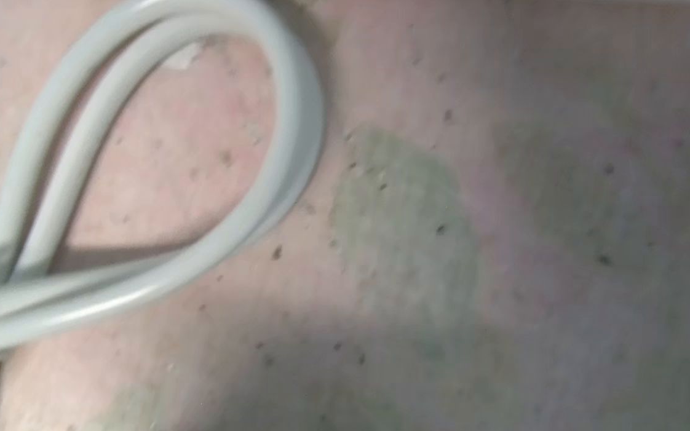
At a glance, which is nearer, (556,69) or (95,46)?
(95,46)

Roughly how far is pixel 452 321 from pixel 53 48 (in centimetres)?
10.8

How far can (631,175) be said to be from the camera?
0.109 meters

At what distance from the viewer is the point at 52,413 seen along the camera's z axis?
81 mm

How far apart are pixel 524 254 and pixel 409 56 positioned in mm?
49

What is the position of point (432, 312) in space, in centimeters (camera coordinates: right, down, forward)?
(1.9, 2.1, 9.8)

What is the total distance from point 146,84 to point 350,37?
4.6 cm

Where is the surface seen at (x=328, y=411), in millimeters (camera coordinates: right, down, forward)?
(-4, 43, 92)

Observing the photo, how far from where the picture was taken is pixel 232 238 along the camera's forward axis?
7.5cm

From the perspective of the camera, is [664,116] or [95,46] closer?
[95,46]

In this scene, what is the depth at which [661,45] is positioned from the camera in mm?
112

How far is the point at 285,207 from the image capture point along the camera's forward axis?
89 millimetres

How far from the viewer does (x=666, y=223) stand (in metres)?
0.109

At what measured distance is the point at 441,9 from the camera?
0.340 ft

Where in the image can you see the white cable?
(281, 102)

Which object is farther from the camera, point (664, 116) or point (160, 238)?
point (664, 116)

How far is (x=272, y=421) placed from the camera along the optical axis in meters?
0.090

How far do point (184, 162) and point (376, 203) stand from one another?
44 millimetres
